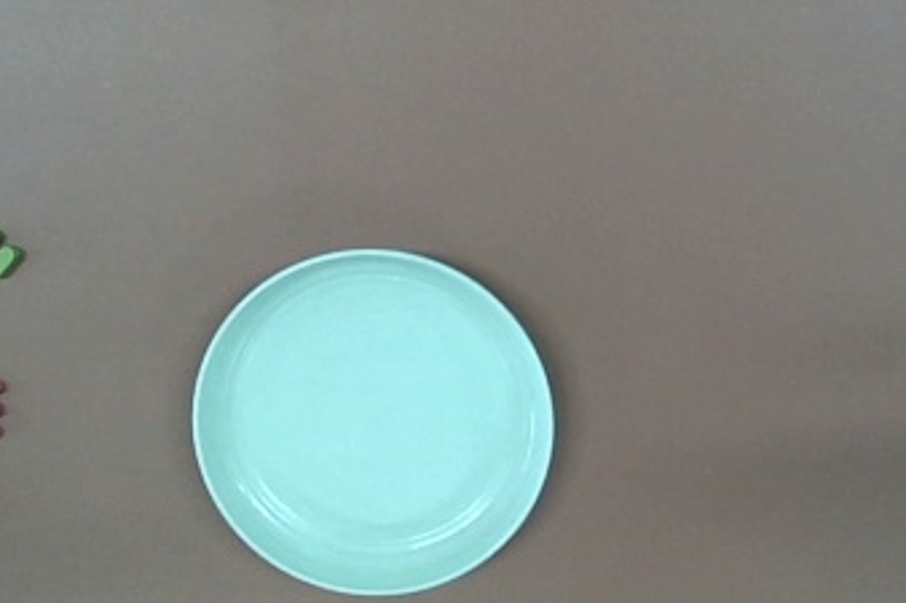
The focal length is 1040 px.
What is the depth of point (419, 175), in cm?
57.1
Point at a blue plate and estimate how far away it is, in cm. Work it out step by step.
Position in the image: (371, 408)
Edge pixels: (194, 422), (553, 422)
Apparent span = 553 - 194 = 359 px
Physical span ≈ 19.9 cm
Distance = focal length × physical span / apparent span = 1040 × 19.9 / 359 = 57.6 cm
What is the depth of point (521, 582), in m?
0.615
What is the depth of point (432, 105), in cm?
56.4
